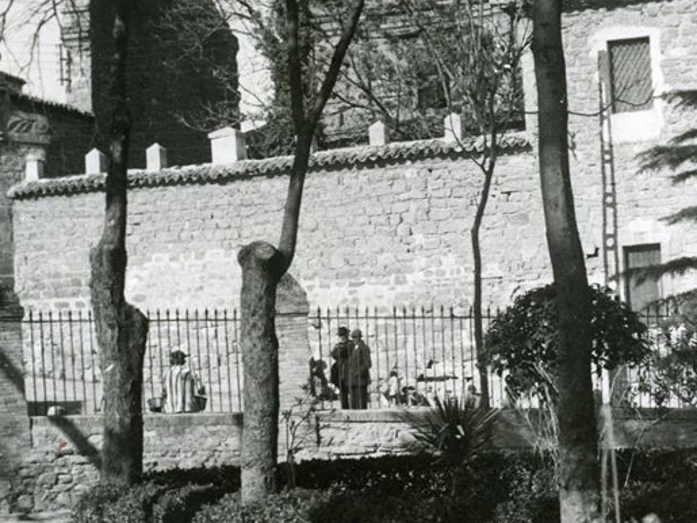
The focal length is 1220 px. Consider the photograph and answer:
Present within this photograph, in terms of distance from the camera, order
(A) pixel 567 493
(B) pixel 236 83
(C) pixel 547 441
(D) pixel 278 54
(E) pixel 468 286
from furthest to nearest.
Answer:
(B) pixel 236 83, (D) pixel 278 54, (E) pixel 468 286, (C) pixel 547 441, (A) pixel 567 493

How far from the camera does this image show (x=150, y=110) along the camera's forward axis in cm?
3745

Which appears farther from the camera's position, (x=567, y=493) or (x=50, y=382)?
(x=50, y=382)

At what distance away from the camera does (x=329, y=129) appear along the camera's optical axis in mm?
32383

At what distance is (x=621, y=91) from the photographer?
71.7 feet

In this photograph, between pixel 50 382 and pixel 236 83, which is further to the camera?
pixel 236 83

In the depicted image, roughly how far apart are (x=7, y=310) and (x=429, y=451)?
21.2 ft

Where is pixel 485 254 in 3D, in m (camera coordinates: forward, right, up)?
(23.36, 2.63, 0.14)

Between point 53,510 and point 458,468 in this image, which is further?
point 53,510

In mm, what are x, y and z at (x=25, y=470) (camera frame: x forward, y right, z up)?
(16531, -4338, -2811)

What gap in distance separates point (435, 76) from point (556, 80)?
20.6 metres

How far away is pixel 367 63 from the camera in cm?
2911

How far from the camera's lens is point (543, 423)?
542 inches

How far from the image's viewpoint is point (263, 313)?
39.7ft

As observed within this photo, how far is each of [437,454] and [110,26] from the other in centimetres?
2634

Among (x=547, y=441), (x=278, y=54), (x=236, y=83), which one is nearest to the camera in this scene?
(x=547, y=441)

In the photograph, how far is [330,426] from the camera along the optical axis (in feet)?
54.4

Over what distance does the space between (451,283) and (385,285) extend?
143 centimetres

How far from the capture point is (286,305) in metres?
16.7

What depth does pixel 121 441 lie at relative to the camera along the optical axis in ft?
47.6

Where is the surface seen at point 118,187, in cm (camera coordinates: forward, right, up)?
(1471, -273, 88)

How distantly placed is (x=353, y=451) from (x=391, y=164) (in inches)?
358

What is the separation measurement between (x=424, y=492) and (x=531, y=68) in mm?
12996
